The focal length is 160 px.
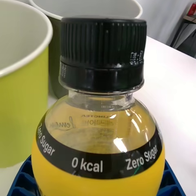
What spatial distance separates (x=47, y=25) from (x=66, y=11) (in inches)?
7.33

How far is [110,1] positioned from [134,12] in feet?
0.269

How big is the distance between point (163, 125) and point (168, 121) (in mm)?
22

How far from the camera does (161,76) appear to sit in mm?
540

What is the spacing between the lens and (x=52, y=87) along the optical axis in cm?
40.9

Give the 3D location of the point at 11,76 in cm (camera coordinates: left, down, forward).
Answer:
(8.3, -2.1, 15.1)

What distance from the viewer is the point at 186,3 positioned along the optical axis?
1156 millimetres

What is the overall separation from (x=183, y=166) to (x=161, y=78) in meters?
0.280

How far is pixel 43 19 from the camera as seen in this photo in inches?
8.58

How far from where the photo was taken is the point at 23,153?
0.296 meters

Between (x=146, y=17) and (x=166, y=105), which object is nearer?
(x=166, y=105)

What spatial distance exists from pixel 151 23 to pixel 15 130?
2.901ft

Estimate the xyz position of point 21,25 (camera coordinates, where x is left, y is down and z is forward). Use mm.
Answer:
(125, -119, 255)

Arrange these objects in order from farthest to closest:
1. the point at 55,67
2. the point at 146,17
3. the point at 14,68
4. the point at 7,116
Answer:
the point at 146,17, the point at 55,67, the point at 7,116, the point at 14,68

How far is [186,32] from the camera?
1633 mm

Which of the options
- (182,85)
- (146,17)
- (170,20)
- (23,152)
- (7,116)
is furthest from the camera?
(170,20)

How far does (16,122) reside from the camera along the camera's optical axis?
0.706ft

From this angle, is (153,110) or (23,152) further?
(153,110)

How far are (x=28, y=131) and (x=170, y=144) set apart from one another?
0.310 meters

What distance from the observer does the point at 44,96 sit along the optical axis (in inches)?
9.88

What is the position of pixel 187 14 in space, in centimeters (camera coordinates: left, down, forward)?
(-82.4, -77.1, 142.6)

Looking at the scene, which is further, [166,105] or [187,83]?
[187,83]

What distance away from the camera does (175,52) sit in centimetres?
65.7
